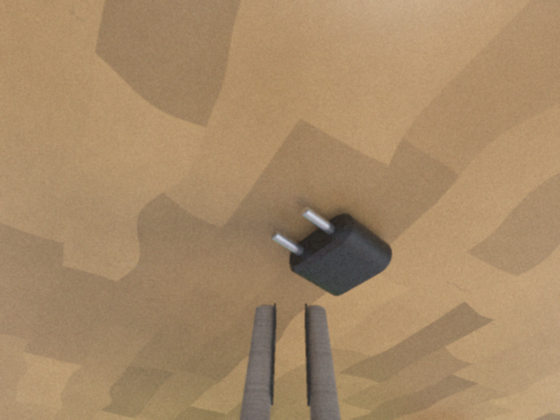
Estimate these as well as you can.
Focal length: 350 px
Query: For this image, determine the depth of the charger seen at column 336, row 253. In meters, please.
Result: 0.147 meters
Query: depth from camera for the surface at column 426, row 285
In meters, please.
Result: 0.190 meters
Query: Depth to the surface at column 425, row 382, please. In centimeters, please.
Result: 27.4 centimeters
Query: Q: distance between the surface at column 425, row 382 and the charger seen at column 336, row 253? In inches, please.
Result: 7.7 inches
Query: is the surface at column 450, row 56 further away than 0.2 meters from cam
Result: no
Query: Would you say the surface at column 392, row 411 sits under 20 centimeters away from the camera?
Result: no
